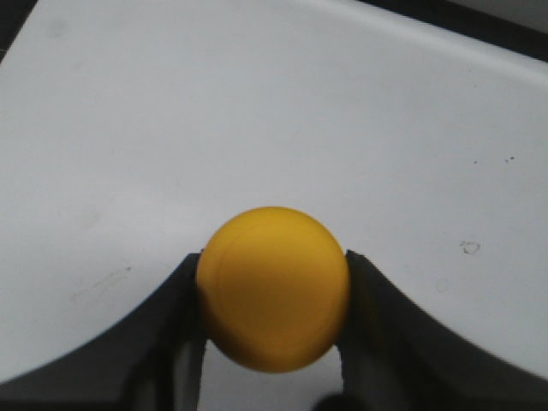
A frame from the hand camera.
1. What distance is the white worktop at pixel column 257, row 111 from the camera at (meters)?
0.208 m
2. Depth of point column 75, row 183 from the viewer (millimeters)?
185 mm
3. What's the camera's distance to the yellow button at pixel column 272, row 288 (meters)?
0.101 m
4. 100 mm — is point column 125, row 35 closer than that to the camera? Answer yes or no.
No
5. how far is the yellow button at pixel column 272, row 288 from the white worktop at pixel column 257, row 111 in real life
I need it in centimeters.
12.4 cm
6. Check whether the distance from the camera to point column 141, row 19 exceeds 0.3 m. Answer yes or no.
No
